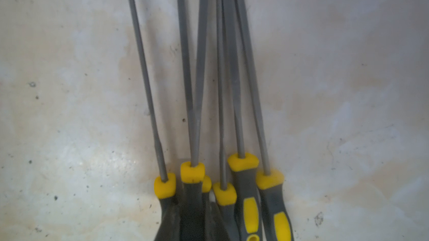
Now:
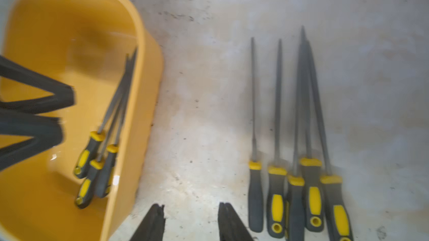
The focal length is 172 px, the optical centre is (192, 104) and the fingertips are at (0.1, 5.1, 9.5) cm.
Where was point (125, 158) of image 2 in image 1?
out of view
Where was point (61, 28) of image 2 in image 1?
out of view
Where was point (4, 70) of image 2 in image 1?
out of view
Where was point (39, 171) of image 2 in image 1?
out of view
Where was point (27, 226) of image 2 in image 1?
out of view
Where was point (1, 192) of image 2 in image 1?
out of view
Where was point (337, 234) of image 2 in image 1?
out of view
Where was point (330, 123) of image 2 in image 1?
[267, 97]
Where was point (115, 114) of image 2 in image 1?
out of view
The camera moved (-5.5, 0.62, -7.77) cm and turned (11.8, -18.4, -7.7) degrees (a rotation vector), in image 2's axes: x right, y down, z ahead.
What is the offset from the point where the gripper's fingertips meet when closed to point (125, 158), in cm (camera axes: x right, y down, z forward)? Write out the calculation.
In image 1: out of view, so can't triangulate
Depth: about 14.2 cm
Right of the camera: about -5.5 cm
Down from the camera: about 4.2 cm
Offset = (right, down, depth) - fingertips = (-5.5, 4.2, 14.2) - (0.1, 5.1, 9.5) = (-5.6, -0.9, 4.7) cm
Is that point where the fingertips would close? no
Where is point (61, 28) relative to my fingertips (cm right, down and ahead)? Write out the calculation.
In image 1: out of view, so can't triangulate
Depth: about 20.6 cm
Right of the camera: about -15.7 cm
Down from the camera: about -8.6 cm
Offset = (right, down, depth) - fingertips = (-15.7, -8.6, 20.6) - (0.1, 5.1, 9.5) = (-15.8, -13.7, 11.1) cm
Is that point where the fingertips would close? no
